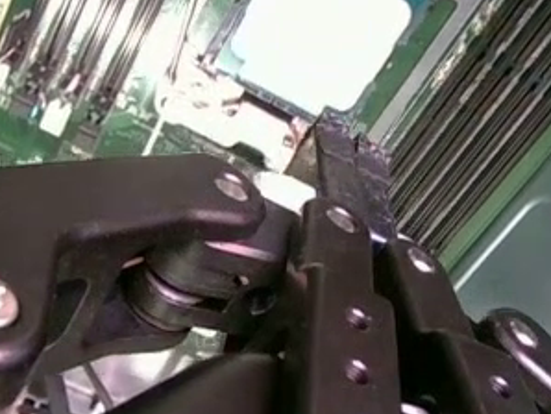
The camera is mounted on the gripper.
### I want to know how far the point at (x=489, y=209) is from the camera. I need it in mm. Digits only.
255

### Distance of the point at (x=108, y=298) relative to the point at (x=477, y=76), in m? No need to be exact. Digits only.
0.16

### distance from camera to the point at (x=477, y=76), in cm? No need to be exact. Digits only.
23

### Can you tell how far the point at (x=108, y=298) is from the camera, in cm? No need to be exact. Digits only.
11

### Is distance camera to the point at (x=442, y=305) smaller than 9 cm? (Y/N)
N

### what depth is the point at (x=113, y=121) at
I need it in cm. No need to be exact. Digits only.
24

